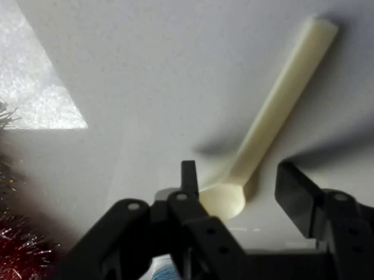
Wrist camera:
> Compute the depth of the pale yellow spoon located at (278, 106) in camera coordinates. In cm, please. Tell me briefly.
In camera coordinates, the pale yellow spoon located at (278, 106) has a depth of 12.5cm.
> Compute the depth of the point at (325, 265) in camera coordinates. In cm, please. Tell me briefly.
In camera coordinates, the point at (325, 265) has a depth of 9.1cm.
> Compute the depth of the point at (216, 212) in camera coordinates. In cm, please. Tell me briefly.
In camera coordinates, the point at (216, 212) has a depth of 17.6cm.
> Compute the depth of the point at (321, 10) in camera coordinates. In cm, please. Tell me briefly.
In camera coordinates, the point at (321, 10) has a depth of 10.0cm.
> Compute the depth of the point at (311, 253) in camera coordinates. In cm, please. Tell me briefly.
In camera coordinates, the point at (311, 253) has a depth of 9.6cm.
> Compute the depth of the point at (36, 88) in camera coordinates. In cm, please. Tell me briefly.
In camera coordinates, the point at (36, 88) has a depth of 14.0cm.
